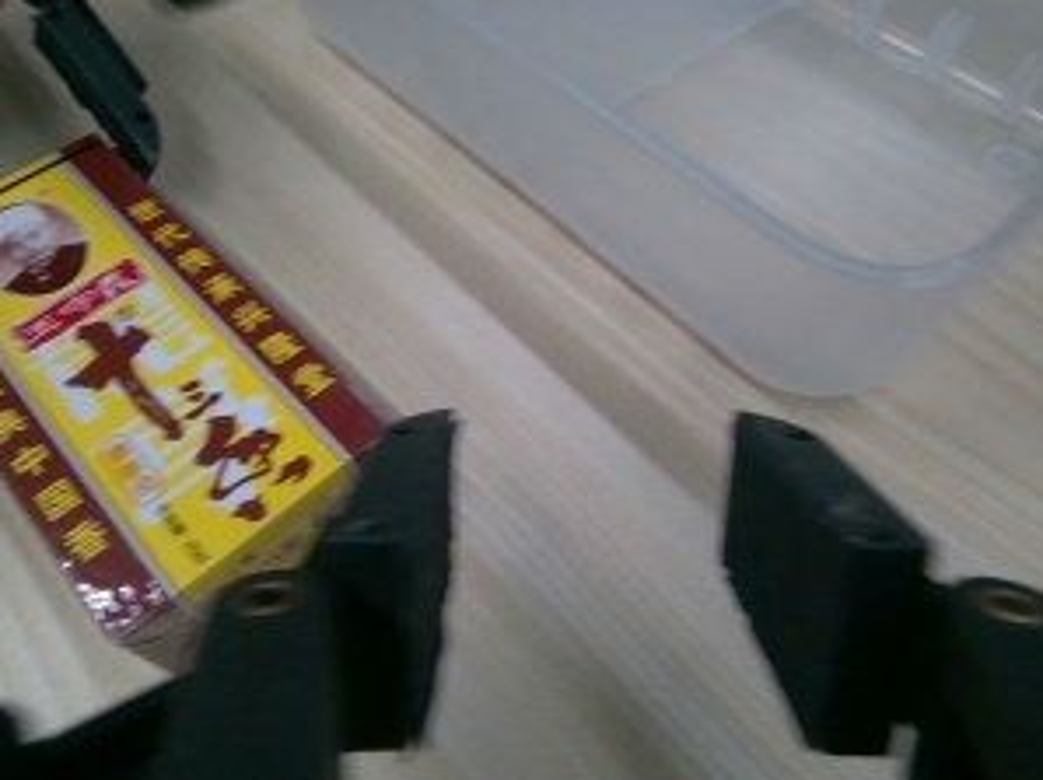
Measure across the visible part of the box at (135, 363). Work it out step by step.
True size: about 5.7 cm
Endpoints: (2, 475), (239, 278)
Size in pixels = sqrt((239 - 2)^2 + (475 - 278)^2) = 308 px
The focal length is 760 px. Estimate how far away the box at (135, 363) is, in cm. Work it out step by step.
Depth = focal length * true size / size in pixels = 760 * 5.7 / 308 = 14.1 cm
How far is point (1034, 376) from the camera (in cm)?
17.2
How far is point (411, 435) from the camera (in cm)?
9.3
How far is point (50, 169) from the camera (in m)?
0.18
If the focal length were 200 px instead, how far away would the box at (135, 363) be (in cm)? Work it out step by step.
Depth = focal length * true size / size in pixels = 200 * 5.7 / 308 = 3.7 cm
